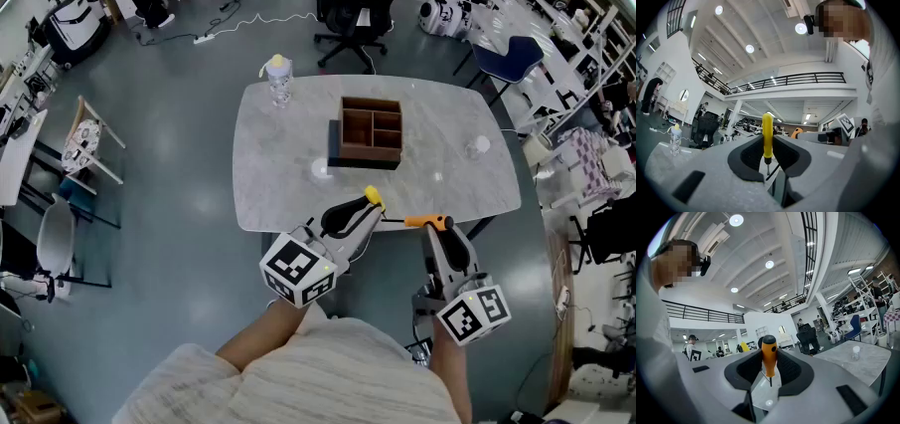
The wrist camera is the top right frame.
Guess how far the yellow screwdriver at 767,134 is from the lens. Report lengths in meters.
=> 0.105
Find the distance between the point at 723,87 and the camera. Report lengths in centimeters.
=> 498.4
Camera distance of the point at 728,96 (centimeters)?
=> 451.8
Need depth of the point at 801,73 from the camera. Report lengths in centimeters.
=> 290.4
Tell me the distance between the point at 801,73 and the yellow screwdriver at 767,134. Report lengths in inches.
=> 147.4
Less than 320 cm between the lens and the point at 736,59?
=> No
